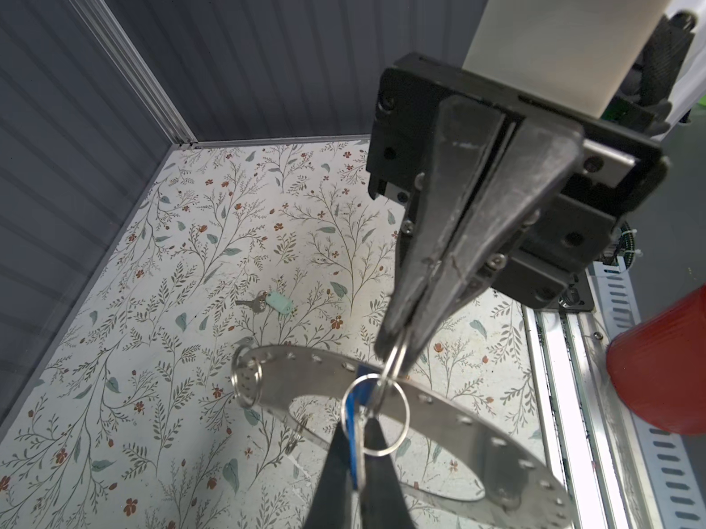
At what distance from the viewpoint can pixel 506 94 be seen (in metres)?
0.10

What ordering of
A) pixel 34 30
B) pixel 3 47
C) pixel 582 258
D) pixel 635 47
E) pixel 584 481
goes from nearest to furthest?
pixel 635 47 < pixel 582 258 < pixel 584 481 < pixel 3 47 < pixel 34 30

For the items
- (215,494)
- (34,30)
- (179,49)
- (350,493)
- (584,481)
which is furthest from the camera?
(179,49)

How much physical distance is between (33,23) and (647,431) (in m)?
0.98

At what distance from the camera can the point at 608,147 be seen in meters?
0.10

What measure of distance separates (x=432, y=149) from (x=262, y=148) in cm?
63.8

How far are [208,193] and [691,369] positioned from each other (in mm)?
714

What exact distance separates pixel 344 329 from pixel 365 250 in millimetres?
124

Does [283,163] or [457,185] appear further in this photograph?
[283,163]

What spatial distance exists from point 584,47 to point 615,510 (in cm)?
39.2

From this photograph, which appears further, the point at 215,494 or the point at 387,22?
the point at 387,22

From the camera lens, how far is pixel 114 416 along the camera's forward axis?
41.6 centimetres

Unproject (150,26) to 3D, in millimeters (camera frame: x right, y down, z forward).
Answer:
(-382, -421, 571)

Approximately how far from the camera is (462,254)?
78 mm

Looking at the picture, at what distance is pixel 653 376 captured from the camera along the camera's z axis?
28.8 cm

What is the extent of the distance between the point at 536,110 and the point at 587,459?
1.213 ft

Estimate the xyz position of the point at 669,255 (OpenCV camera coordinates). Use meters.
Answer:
(0.426, -0.011, 0.401)

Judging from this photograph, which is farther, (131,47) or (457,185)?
(131,47)

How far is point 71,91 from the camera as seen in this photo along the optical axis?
533 millimetres

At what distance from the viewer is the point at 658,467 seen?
29.9 centimetres

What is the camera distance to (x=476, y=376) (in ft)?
1.21

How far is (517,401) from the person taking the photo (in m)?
0.35

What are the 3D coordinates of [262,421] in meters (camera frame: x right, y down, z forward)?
(-0.114, 0.185, 0.382)
